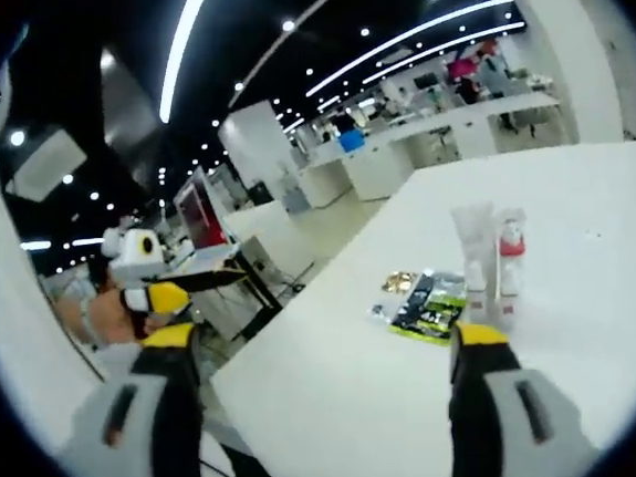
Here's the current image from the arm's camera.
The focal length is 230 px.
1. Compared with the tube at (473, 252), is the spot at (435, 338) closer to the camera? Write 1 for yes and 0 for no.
0
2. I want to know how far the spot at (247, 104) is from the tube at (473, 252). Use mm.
approximately 5193 millimetres
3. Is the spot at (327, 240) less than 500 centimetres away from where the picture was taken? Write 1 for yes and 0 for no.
1
